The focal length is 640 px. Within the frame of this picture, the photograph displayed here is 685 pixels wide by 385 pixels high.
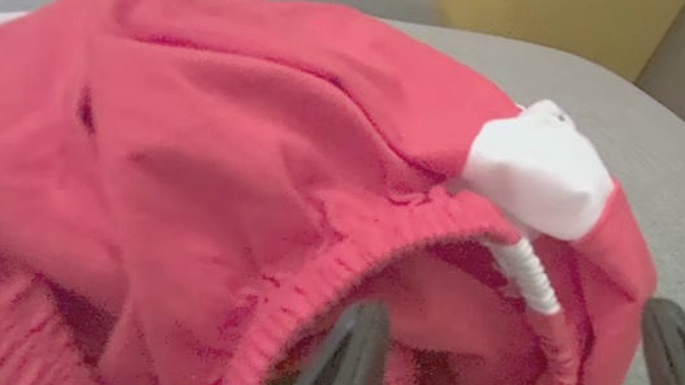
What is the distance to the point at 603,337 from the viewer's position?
0.457 ft

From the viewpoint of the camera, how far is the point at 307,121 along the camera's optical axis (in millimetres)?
138

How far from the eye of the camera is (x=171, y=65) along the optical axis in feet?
0.457

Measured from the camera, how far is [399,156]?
0.137 m

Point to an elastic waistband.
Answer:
(328, 293)

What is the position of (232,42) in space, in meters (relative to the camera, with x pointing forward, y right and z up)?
(0.154, -0.023, 0.032)

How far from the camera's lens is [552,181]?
0.424 ft

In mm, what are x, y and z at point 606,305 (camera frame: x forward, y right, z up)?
(139, 61, -26)

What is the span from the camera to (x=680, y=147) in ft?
1.496

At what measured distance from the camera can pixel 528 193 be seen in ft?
0.433

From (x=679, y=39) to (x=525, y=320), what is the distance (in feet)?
2.532

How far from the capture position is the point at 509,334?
142 millimetres
